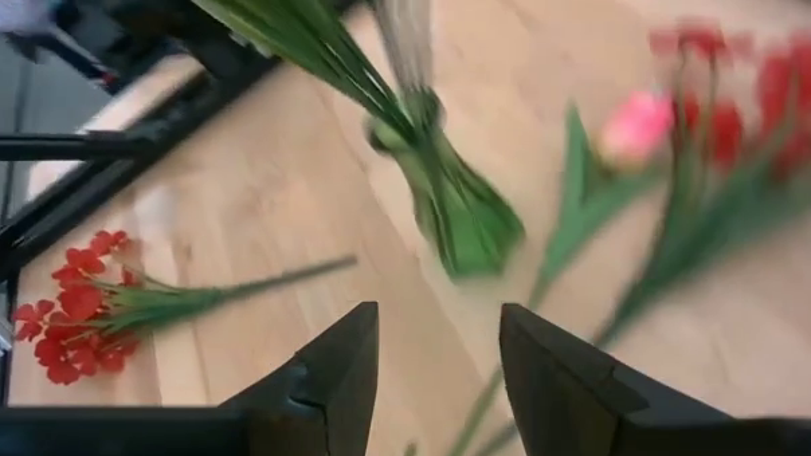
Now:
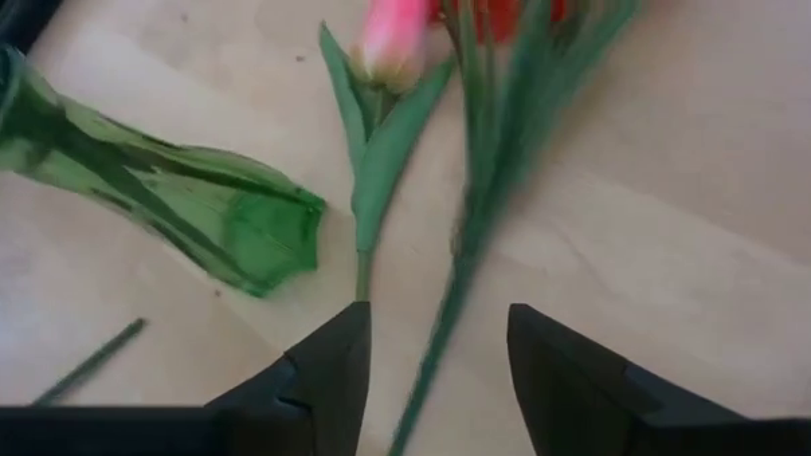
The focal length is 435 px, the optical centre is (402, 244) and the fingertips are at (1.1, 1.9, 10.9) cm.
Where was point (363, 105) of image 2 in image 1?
[586, 176]
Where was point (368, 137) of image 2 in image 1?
[583, 202]
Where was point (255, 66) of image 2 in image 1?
[503, 110]
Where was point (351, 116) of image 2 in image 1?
[573, 181]
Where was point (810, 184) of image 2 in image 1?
out of view
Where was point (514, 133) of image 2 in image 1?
[701, 241]
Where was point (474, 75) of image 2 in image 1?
[683, 186]
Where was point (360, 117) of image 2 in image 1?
[580, 184]
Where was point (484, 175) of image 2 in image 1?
[663, 257]
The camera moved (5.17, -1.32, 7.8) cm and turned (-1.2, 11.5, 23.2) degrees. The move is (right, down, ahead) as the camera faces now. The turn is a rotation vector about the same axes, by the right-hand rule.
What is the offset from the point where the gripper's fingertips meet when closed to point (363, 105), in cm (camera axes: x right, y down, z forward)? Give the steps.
Match in image 1: (586, 176)
Lens distortion: small
Corrected for the turn = (586, 176) rotated by (1.2, -11.5, -23.2) degrees = (452, 124)
Disparity in x = 452 - 363 = 89 px
Pixels from centre = 452 - 402 = 50 px
Depth = (focal length × move right - pixels from centre × move ahead) / disparity = (435 × 5.17 - 50 × 7.8) / 89 = (2248.95 - 390) / 89 = 1858.95 / 89 = 20.9 cm
Right of the camera = (x - centre x) × depth / focal length = (363 - 402) × 20.9 / 435 = -1.9 cm
Down from the camera = (y - centre y) × depth / focal length = (105 - 244) × 20.9 / 435 = -6.7 cm
Offset = (right, down, depth) - fingertips = (-1.9, -6.7, 20.9) - (1.1, 1.9, 10.9) = (-3.0, -8.6, 10.0) cm
Is that point where the fingertips would close? no
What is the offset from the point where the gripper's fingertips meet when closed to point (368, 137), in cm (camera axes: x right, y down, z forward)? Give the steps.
Match in image 1: (583, 202)
Lens distortion: small
Corrected for the turn = (583, 202) rotated by (1.2, -11.5, -23.2) degrees = (459, 148)
Disparity in x = 459 - 368 = 91 px
Pixels from centre = 459 - 402 = 57 px
Depth = (focal length × move right - pixels from centre × move ahead) / disparity = (435 × 5.17 - 57 × 7.8) / 91 = (2248.95 - 444.6) / 91 = 1804.35 / 91 = 19.8 cm
Right of the camera = (x - centre x) × depth / focal length = (368 - 402) × 19.8 / 435 = -1.5 cm
Down from the camera = (y - centre y) × depth / focal length = (137 - 244) × 19.8 / 435 = -4.9 cm
Offset = (right, down, depth) - fingertips = (-1.5, -4.9, 19.8) - (1.1, 1.9, 10.9) = (-2.6, -6.8, 8.9) cm
Is that point where the fingertips would close? no
